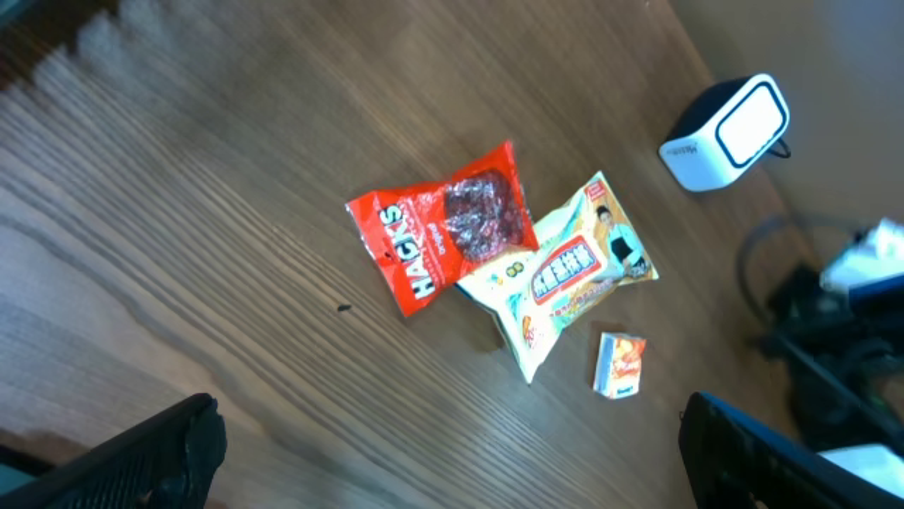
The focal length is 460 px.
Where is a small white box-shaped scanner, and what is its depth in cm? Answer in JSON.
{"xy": [732, 122], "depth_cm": 51.9}
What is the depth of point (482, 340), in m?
0.478
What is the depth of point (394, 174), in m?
0.421
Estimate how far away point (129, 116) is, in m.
0.329
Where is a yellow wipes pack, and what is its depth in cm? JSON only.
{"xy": [538, 287], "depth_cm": 47.0}
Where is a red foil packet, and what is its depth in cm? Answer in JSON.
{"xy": [438, 226], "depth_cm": 40.9}
